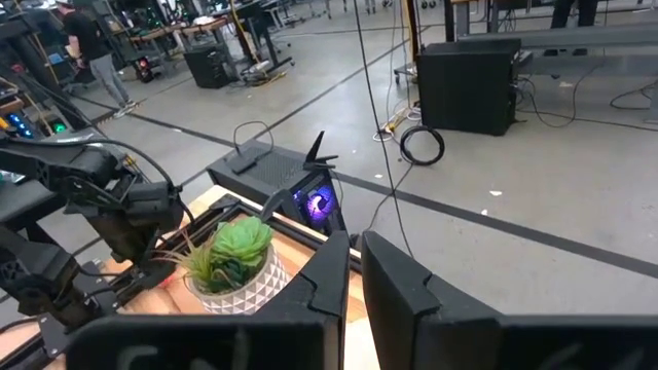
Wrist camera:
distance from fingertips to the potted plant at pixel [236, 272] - 0.385 metres
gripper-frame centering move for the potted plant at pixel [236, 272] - left 0.132 metres, then down 0.214 metres
